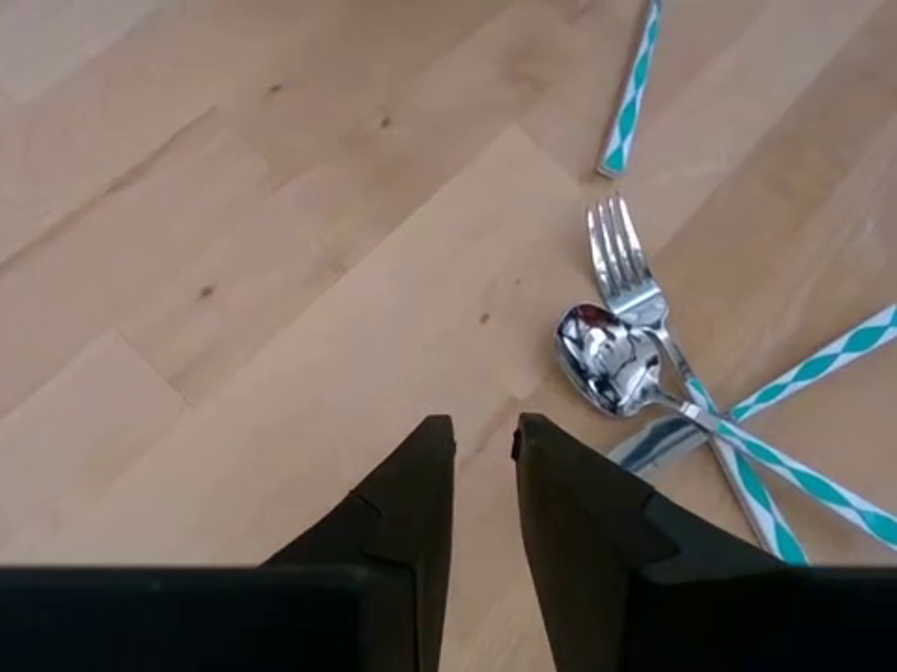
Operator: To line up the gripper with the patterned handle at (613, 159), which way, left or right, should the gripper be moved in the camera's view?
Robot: Right.
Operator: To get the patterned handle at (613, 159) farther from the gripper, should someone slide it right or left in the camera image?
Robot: Right.
